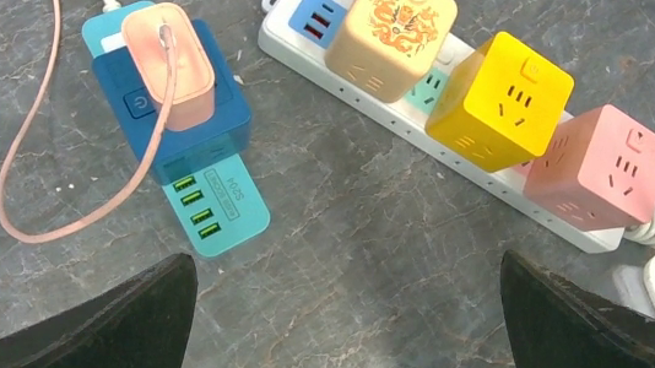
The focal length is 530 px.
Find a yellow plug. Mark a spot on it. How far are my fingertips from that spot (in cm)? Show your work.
Where the fingertips would meet: at (346, 267), depth ≈ 14.9 cm
Yellow plug: at (494, 118), depth ≈ 30.8 cm
Forward = object depth - fingertip depth = 30.8 - 14.9 = 15.9 cm
Right of the fingertips ≈ 8.4 cm
Down from the fingertips ≈ -6.6 cm
Straight-line distance = √(forward² + right² + down²) = √(15.9² + 8.4² + (-6.6)²) = 19.2 cm
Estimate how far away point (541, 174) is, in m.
0.36
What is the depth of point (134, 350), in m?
0.11
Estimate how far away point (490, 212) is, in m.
0.40
